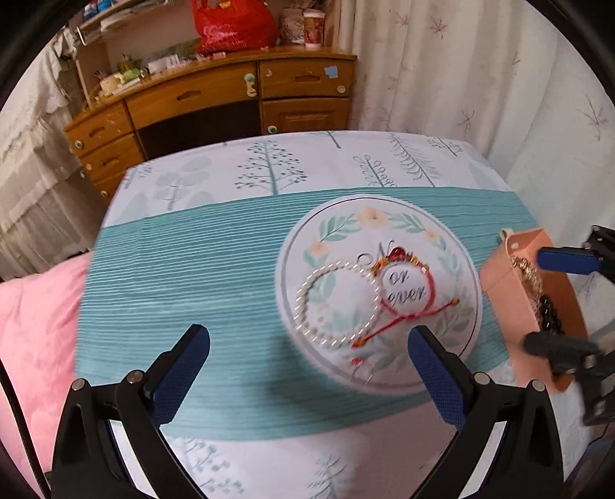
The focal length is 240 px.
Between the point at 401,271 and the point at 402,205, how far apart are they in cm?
9.0

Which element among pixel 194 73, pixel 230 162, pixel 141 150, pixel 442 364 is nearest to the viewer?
pixel 442 364

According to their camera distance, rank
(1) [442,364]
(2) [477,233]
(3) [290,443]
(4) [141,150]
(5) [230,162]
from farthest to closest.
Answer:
(4) [141,150], (5) [230,162], (2) [477,233], (3) [290,443], (1) [442,364]

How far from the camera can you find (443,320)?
0.581 ft

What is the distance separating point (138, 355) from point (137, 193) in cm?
22.3

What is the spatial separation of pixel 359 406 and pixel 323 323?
7.1cm

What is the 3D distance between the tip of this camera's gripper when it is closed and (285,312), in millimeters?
53

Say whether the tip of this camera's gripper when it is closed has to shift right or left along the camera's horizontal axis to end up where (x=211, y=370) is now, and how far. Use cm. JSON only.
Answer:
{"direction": "left", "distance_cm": 7.0}

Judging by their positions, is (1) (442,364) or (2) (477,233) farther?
(2) (477,233)

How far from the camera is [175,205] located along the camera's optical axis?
24.2 cm

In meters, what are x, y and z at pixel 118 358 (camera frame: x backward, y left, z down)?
(-0.148, 0.168, 0.088)

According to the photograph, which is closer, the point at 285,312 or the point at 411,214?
the point at 285,312

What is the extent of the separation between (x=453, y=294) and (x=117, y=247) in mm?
361

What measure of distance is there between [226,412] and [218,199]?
21.1 centimetres

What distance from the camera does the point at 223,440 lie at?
0.125m

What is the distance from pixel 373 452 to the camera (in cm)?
12.2

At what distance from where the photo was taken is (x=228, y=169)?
10.91 inches

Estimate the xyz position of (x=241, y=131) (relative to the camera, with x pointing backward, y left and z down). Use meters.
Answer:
(-0.775, 0.245, -0.489)

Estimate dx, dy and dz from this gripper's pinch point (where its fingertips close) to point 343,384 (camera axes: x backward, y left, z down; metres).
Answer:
(-0.021, -0.027, 0.054)

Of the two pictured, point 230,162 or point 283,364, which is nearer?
point 283,364

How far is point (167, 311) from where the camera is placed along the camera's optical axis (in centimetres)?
17.6

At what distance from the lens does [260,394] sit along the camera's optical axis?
0.146 metres

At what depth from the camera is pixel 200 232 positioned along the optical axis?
8.72 inches

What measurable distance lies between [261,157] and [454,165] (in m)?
0.302

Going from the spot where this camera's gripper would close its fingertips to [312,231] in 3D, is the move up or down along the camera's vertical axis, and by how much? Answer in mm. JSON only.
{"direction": "up", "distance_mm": 62}

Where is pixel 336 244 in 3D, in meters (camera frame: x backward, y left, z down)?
(-0.216, -0.028, -0.014)

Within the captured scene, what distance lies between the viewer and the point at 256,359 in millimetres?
160
